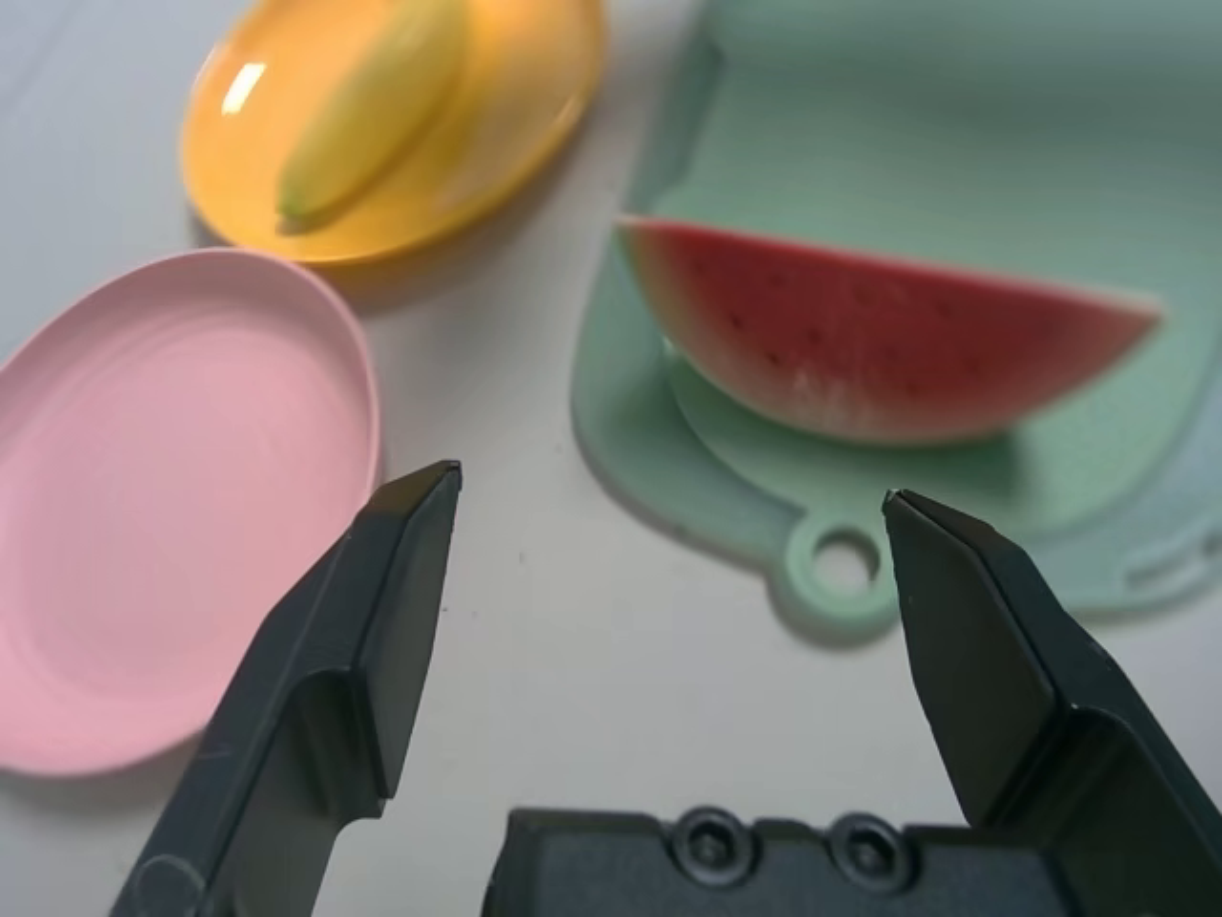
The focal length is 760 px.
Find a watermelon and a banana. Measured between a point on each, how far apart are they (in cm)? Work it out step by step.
Watermelon: pixel (846, 344), depth ≈ 19.0 cm
Banana: pixel (379, 106), depth ≈ 31.5 cm
Offset in the image plane ≈ 19.8 cm
Depth offset = 31.5 − 19.0 = 12.5 cm
Total distance = √(offset in the image plane² + depth offset²) = √(19.8² + 12.5²) = 23.4 cm
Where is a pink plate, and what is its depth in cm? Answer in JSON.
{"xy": [188, 419], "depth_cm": 29.6}
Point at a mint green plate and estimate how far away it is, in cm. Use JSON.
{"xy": [825, 123], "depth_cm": 27.7}
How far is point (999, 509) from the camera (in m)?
0.204
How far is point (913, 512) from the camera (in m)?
0.115
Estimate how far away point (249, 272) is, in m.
0.294
